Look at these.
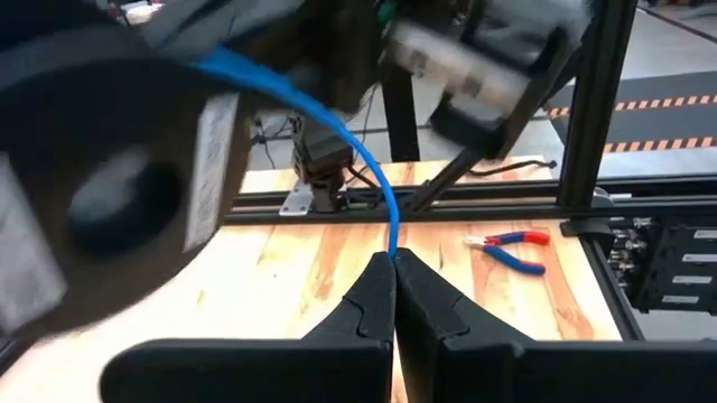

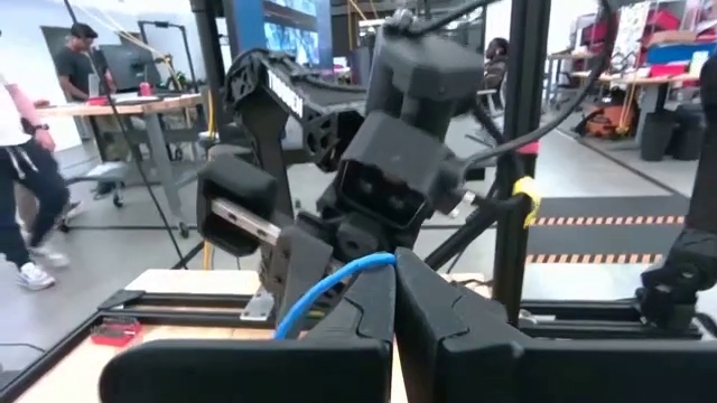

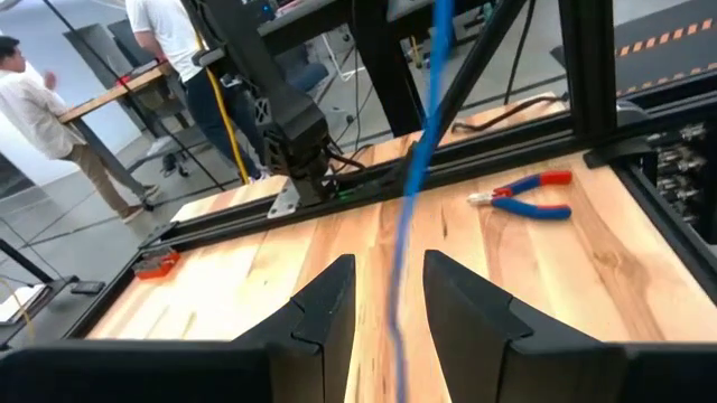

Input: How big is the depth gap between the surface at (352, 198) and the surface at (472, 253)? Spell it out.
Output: Fourteen centimetres.
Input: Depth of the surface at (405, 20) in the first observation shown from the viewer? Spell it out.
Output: Twelve centimetres.
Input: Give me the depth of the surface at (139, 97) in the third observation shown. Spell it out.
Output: Two hundred ninety-six centimetres.
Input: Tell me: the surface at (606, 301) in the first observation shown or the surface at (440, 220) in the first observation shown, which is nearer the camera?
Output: The surface at (606, 301) in the first observation shown.
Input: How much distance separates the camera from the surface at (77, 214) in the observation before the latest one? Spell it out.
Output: Three hundred twelve centimetres.
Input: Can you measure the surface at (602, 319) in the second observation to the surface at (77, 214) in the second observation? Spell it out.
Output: Three hundred eighty-two centimetres.
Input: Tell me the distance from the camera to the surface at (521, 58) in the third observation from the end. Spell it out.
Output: Twelve centimetres.
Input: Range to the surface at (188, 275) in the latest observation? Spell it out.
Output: Fifty-five centimetres.
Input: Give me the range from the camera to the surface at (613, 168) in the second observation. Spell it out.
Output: Three hundred thirty-four centimetres.
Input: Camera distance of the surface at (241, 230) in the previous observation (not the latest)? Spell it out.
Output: Twenty-three centimetres.
